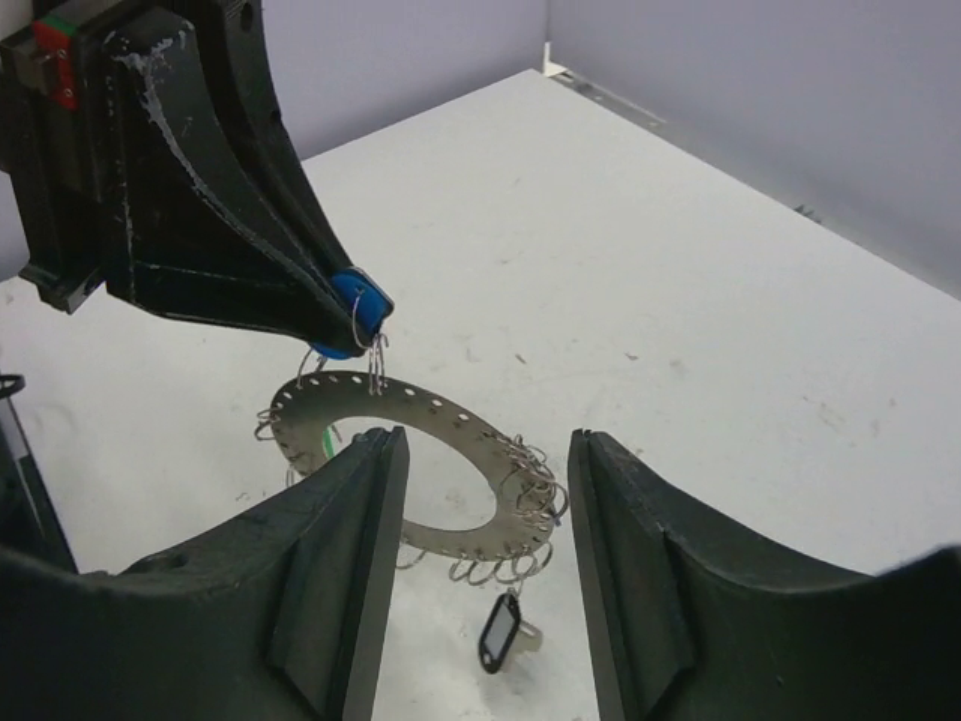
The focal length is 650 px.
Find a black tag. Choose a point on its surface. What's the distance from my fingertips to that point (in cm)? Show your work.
Where the fingertips would meet: at (485, 439), depth ≈ 14.9 cm
Black tag: at (505, 616), depth ≈ 37.5 cm
Ahead = object depth − fingertip depth = 37.5 − 14.9 = 22.6 cm
Right of the fingertips ≈ 0.7 cm
Down from the fingertips ≈ 13.0 cm
Straight-line distance = √(ahead² + right² + down²) = √(22.6² + 0.7² + 13.0²) = 26.1 cm
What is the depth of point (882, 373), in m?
0.53
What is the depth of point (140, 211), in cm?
18.8
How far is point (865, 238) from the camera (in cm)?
66.7
